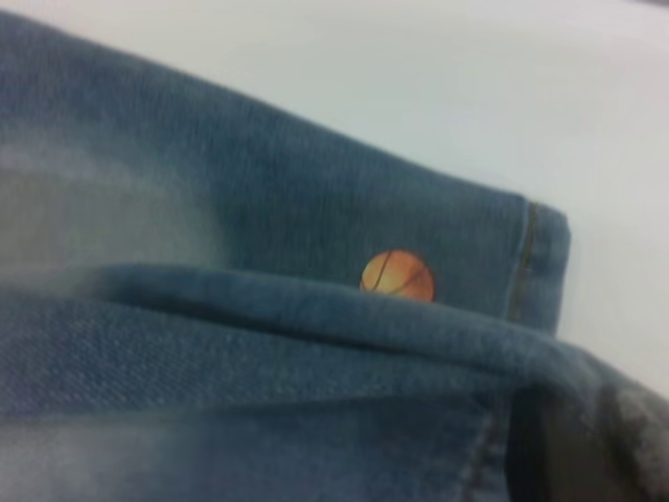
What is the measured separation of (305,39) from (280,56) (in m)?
0.018

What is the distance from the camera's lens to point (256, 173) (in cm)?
31.3

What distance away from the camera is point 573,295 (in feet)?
0.989

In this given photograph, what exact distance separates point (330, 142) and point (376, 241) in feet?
0.187

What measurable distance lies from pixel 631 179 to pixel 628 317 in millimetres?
71

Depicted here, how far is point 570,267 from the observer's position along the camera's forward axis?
30.6 centimetres

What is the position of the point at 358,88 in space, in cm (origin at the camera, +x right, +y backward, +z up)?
(1.5, -33.7, 8.9)

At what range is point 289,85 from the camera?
339 mm

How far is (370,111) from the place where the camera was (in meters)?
0.332

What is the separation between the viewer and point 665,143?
32.6 centimetres

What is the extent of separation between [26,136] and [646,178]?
308 mm

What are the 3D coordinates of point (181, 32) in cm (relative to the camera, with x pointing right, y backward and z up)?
(-8.0, -35.0, 12.2)

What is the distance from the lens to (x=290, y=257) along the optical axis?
0.303 metres

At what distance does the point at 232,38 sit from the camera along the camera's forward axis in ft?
1.142

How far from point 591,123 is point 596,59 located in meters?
0.040

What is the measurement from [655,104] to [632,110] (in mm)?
13

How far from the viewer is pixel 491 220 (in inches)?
12.06

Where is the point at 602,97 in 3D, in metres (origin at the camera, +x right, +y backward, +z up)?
(0.143, -0.335, 0.083)
